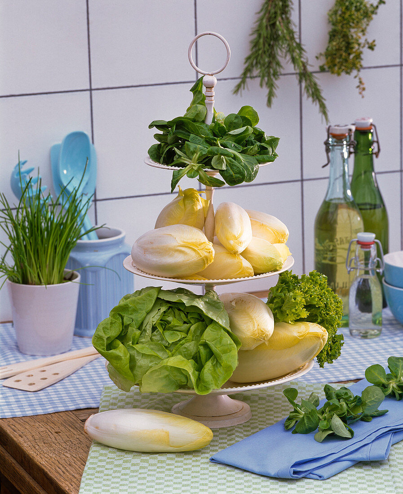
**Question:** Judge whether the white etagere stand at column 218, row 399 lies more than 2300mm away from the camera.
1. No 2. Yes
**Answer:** 1

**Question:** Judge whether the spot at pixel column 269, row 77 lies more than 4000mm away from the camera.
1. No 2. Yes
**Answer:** 1

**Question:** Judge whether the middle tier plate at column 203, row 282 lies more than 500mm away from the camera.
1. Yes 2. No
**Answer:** 1

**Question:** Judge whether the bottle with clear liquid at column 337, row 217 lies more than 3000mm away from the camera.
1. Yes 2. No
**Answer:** 2

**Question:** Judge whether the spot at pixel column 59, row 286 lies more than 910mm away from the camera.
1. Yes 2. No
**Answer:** 1

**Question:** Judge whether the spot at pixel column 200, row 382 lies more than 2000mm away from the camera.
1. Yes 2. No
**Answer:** 2

